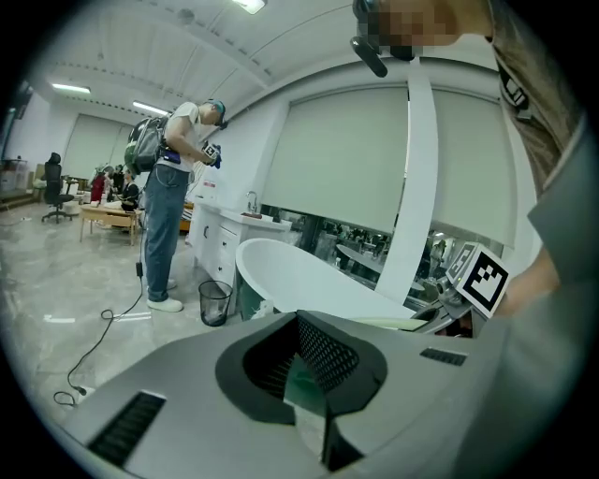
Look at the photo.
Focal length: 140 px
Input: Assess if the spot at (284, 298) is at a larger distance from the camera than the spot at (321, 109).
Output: No
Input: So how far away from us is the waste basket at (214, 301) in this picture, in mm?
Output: 801 mm
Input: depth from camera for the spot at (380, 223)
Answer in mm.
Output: 967 mm
